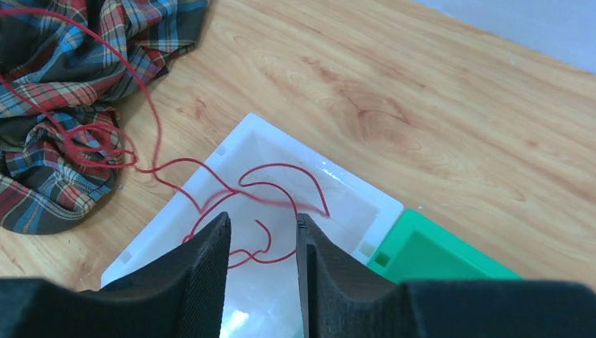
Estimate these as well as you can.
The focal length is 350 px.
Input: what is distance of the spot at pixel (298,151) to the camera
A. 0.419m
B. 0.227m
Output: B
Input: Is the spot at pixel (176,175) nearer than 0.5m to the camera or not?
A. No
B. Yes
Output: B
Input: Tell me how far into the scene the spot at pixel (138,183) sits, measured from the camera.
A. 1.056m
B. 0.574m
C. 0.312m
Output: C
